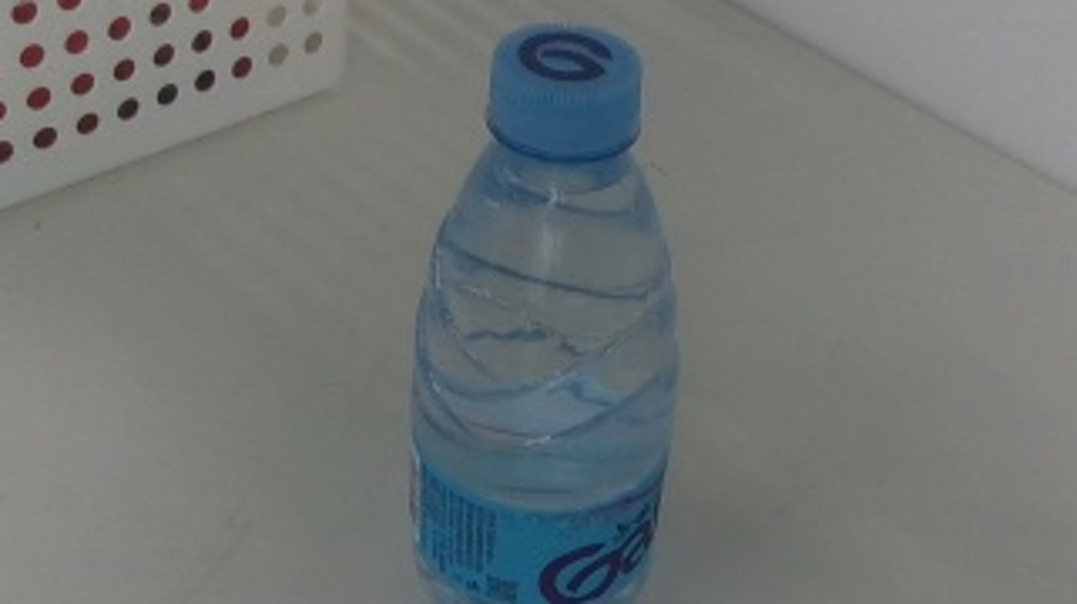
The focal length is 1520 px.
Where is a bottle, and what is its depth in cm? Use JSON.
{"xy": [545, 327], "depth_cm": 32.6}
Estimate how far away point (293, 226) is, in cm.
52.4
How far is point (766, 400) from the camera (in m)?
0.477
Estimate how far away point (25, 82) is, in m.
0.485
